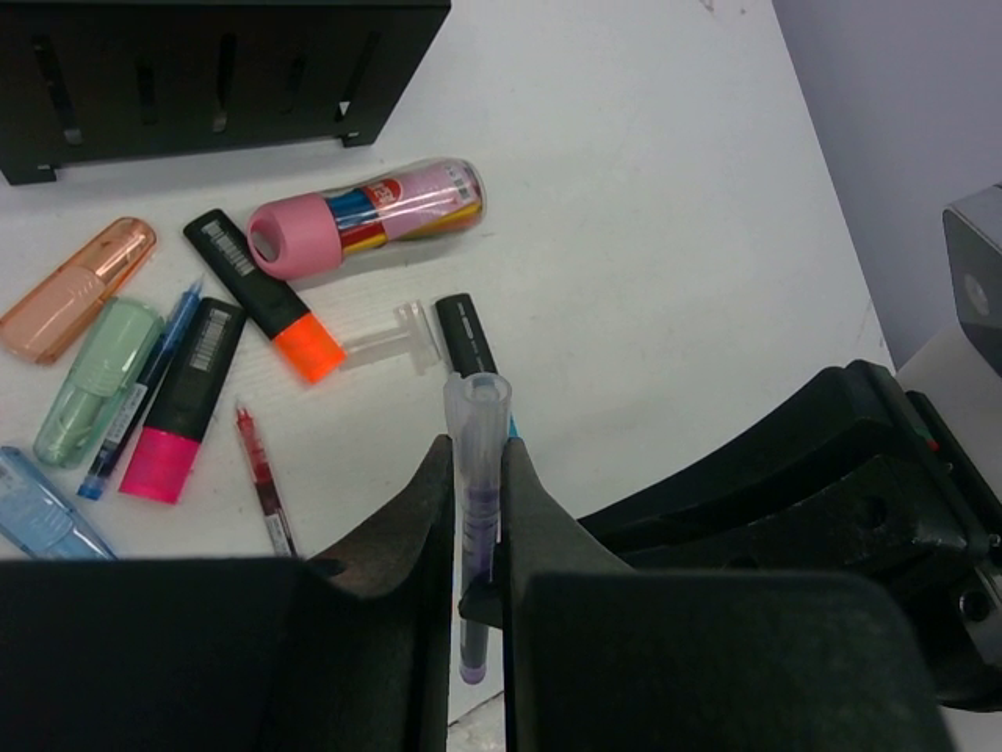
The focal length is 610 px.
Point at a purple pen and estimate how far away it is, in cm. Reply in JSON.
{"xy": [475, 505], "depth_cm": 14.9}
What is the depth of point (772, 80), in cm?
58.2
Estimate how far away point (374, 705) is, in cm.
6.1
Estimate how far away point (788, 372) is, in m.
0.533
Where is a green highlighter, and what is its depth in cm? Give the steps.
Pixel: (96, 381)
Edges: (53, 466), (142, 302)
Size in the image = √((142 - 53)² + (466 - 302)²) = 187 px
True size ≈ 8.5 cm
Distance = focal length · true size / size in the image = 610 · 8.5 / 187 = 27.7 cm
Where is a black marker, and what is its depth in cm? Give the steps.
Pixel: (465, 334)
Edges: (444, 344), (483, 332)
Size in the image = √((483 - 444)² + (344 - 332)²) = 41 px
True size ≈ 2.5 cm
Distance = focal length · true size / size in the image = 610 · 2.5 / 41 = 37.2 cm
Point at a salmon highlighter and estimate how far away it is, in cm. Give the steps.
Pixel: (79, 292)
Edges: (14, 353), (144, 222)
Size in the image = √((144 - 14)² + (353 - 222)²) = 185 px
True size ≈ 8.5 cm
Distance = focal length · true size / size in the image = 610 · 8.5 / 185 = 28.0 cm
